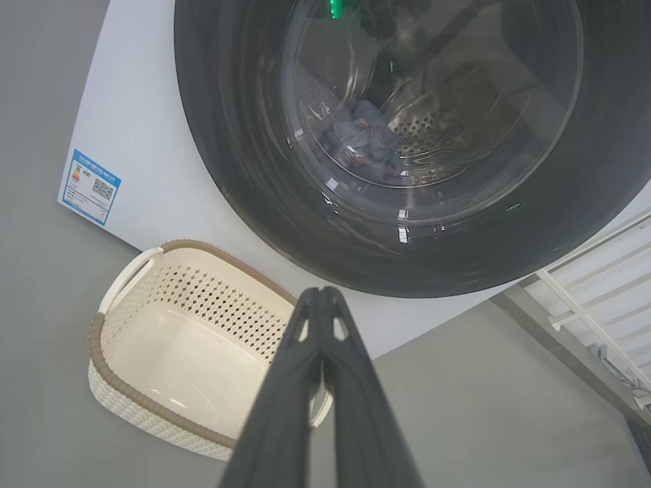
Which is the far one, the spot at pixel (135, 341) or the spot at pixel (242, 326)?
the spot at pixel (242, 326)
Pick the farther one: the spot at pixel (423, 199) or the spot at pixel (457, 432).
the spot at pixel (457, 432)
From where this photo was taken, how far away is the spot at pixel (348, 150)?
43.7 cm
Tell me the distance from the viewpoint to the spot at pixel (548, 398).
116.5 cm
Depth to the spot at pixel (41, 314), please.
41.6 cm
